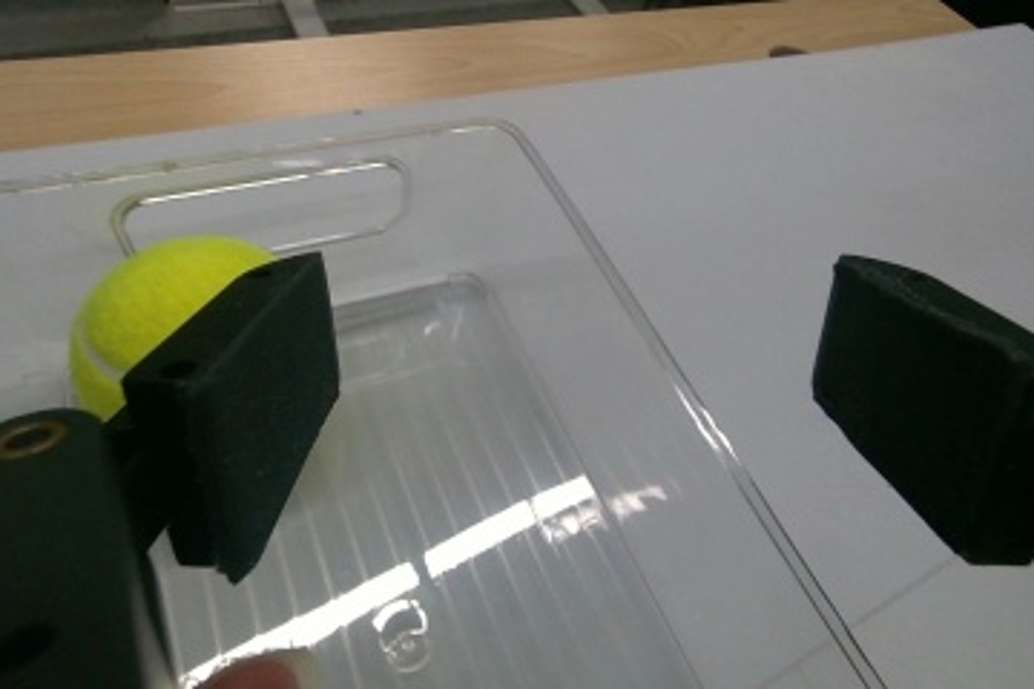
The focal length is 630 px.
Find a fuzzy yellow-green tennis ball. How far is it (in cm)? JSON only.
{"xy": [168, 279], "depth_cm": 16.1}
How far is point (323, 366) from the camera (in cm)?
9.8
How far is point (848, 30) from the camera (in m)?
0.536
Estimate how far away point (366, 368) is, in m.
0.230
